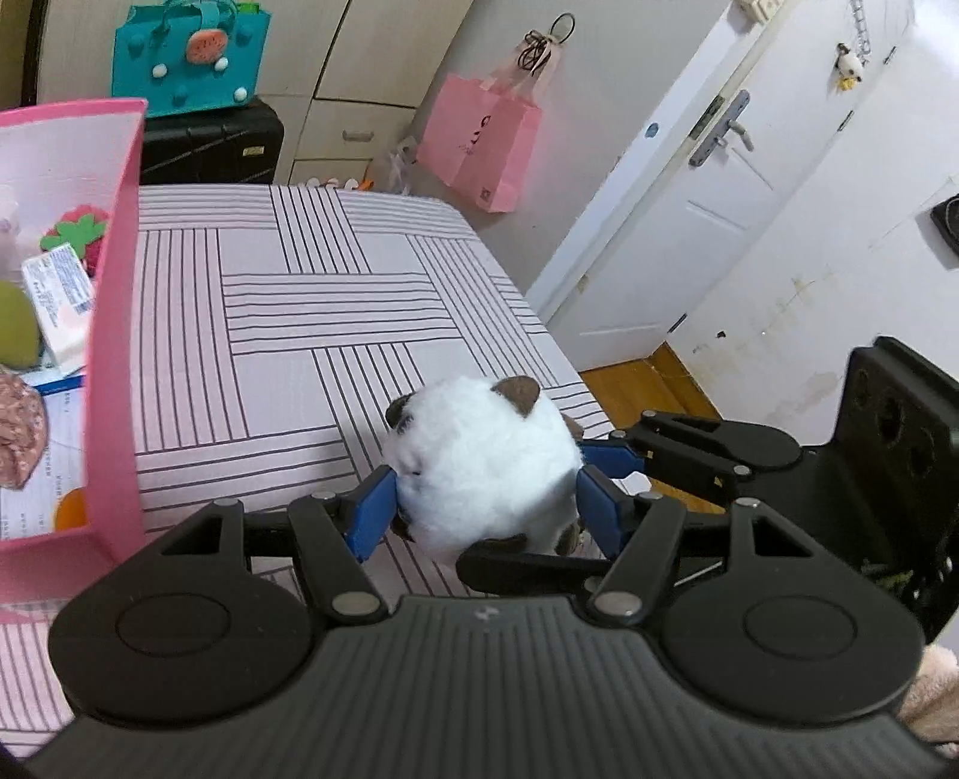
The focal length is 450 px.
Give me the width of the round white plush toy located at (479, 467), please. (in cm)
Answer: 6.7 centimetres
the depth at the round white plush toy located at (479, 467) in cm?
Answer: 14.4 centimetres
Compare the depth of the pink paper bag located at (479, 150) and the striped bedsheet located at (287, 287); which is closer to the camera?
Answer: The striped bedsheet
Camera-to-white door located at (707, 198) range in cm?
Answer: 99.7 centimetres
